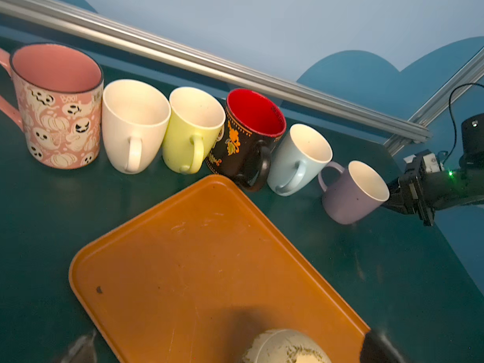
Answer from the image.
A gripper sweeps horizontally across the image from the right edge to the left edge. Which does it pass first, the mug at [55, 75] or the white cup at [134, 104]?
The white cup
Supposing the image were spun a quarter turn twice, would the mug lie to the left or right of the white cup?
Right
